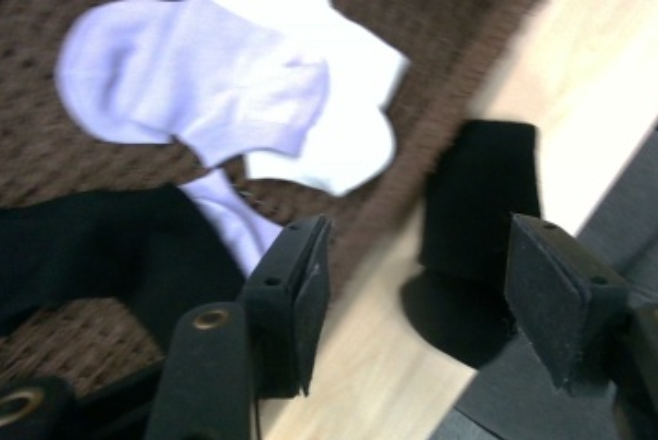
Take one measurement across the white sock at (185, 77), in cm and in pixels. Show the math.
Actual span: about 15.2 cm
Opposite edges: (64, 46), (318, 111)
Apparent span = sqrt((318 - 64)^2 + (111 - 46)^2) = 262 px
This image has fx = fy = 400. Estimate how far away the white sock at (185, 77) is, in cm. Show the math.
Distance = focal length * actual span / apparent span = 400 * 15.2 / 262 = 23.2 cm
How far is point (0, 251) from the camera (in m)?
0.206
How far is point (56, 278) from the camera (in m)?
0.190
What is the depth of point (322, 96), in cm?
23.7
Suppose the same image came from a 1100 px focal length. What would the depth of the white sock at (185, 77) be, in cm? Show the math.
Distance = focal length * actual span / apparent span = 1100 * 15.2 / 262 = 63.8 cm
